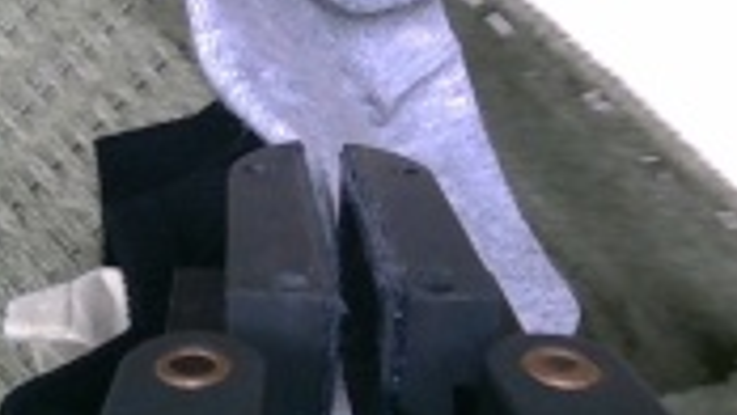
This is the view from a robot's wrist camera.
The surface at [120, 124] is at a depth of 0.316 m.
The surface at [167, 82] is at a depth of 0.320 m.
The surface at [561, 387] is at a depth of 0.073 m.
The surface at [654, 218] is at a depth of 0.241 m.
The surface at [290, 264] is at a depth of 0.085 m.
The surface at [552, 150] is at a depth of 0.257 m.
